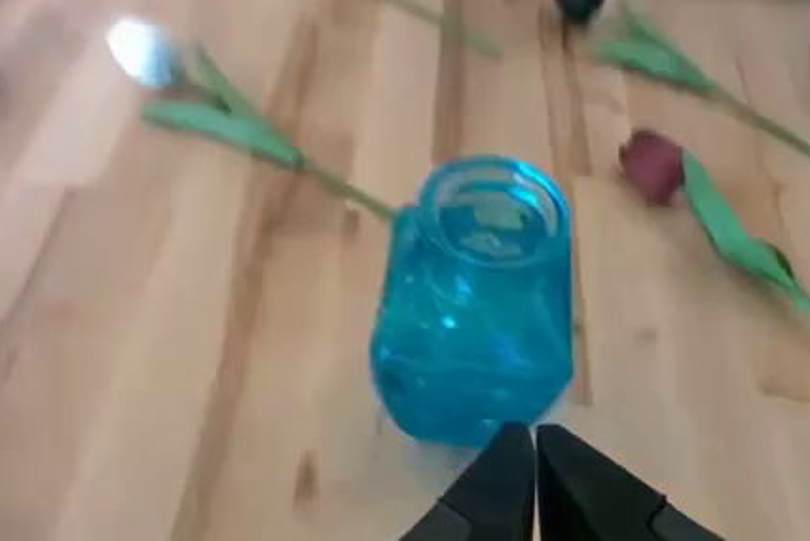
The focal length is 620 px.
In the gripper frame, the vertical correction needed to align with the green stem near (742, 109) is 0.063 metres up.
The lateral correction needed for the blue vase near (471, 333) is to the left.
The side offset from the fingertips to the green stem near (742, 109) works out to 0.176 metres to the right.
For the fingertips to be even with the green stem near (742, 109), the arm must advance 0.369 metres.
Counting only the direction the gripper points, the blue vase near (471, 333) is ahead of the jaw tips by 0.080 metres.
